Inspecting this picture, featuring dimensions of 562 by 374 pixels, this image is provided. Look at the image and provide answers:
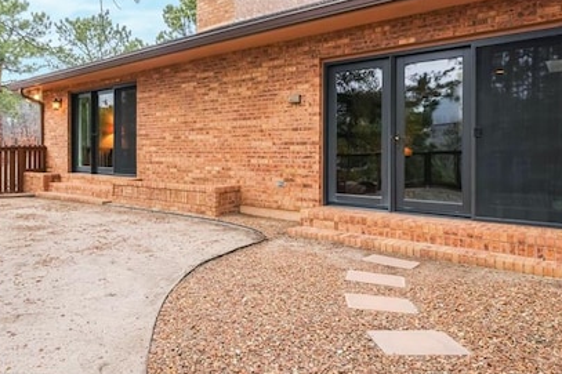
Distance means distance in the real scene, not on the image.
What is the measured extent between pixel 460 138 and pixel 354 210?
1528 mm

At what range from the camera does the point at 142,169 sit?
832cm

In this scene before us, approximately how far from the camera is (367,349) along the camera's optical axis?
2495mm

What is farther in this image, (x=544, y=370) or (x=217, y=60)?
(x=217, y=60)

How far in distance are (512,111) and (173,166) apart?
5448 millimetres

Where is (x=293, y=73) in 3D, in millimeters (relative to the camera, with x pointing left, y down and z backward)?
(-167, -1689, -6165)

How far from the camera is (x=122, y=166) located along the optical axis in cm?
895

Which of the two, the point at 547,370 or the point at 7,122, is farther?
the point at 7,122

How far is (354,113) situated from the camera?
5.93 m

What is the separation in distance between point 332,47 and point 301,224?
2469 mm

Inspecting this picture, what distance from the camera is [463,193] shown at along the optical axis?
522 cm

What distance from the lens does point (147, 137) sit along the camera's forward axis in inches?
322

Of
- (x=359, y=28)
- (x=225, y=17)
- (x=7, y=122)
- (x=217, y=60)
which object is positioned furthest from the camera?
(x=7, y=122)

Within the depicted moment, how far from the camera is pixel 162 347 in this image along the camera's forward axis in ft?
7.91

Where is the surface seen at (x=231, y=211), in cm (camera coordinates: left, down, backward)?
(84, 40, -684)

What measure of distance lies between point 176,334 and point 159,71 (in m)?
6.44

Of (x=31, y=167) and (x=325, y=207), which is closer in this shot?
(x=325, y=207)

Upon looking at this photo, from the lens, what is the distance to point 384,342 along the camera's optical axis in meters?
2.60

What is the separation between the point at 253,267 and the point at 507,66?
3526 mm

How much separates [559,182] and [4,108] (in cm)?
1756

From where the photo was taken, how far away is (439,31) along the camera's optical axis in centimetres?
504

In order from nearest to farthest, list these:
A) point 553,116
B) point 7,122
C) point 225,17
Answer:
point 553,116 → point 225,17 → point 7,122

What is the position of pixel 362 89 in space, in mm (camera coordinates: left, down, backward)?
(-1087, -1356, -5836)
